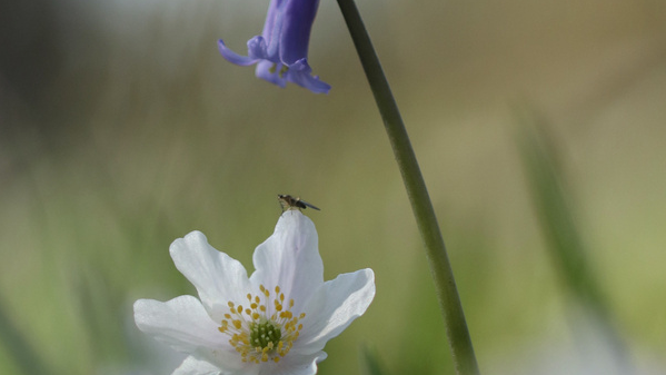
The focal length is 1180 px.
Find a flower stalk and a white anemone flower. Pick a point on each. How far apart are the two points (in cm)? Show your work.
Flower stalk: at (427, 233), depth ≈ 14.3 cm
White anemone flower: at (256, 308), depth ≈ 15.8 cm
Offset in the image plane ≈ 2.3 cm
Depth offset = 15.8 − 14.3 = 1.5 cm
Total distance = √(offset in the image plane² + depth offset²) = √(2.3² + 1.5²) = 2.7 cm
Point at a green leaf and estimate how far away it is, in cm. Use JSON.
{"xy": [564, 226], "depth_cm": 20.5}
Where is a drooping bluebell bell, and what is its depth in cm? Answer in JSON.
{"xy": [286, 16], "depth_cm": 18.1}
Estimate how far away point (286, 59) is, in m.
0.180
